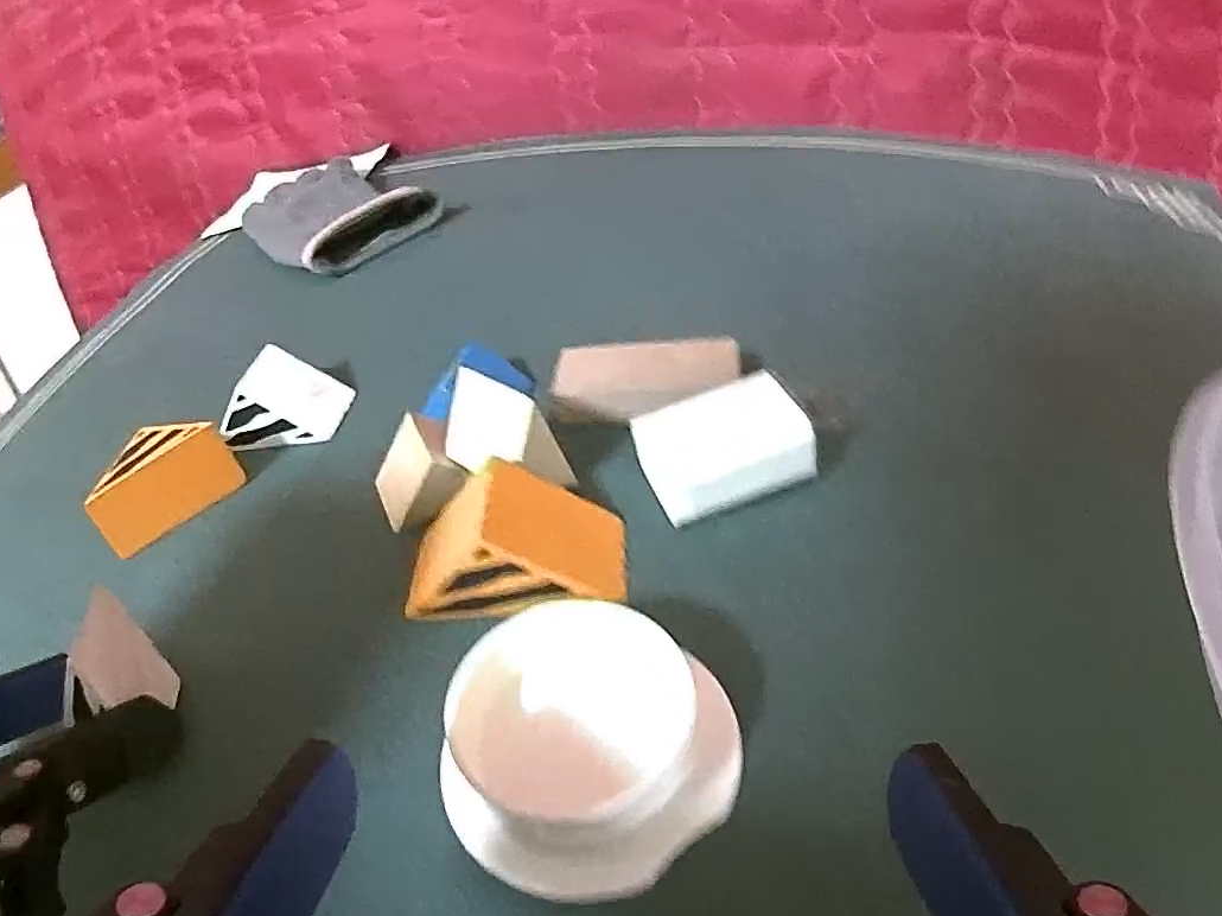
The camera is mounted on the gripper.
The white block seen at (732, 445), length end to end? Answer in cm. Use a full sentence. Answer: Judging from the image, the white block seen at (732, 445) is about 4.6 centimeters long.
Determine whether the white block seen at (732, 445) is wider than 1 centimeter. Answer yes or no. Answer: yes
If I'm looking through this camera, how far away is the white block seen at (732, 445)? Answer in cm. Use a full sentence. Answer: The photo places the white block seen at (732, 445) at a depth of 18.8 centimeters.
